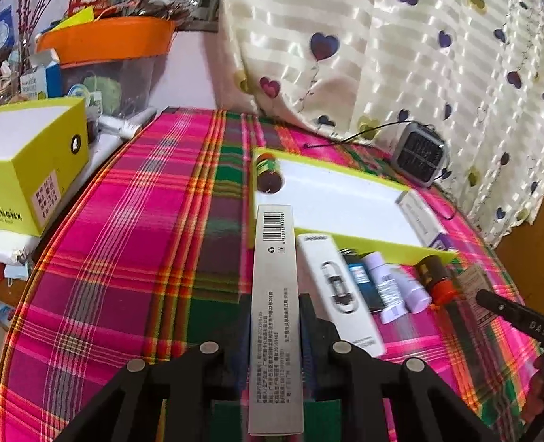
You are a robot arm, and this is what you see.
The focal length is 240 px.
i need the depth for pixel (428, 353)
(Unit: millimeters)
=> 170mm
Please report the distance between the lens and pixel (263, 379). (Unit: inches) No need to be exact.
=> 3in
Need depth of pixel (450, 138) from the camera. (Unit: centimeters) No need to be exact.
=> 58cm
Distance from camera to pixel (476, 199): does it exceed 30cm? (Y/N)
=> Y
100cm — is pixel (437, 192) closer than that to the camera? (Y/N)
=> Y
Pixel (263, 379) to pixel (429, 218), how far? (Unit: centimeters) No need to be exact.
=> 33cm
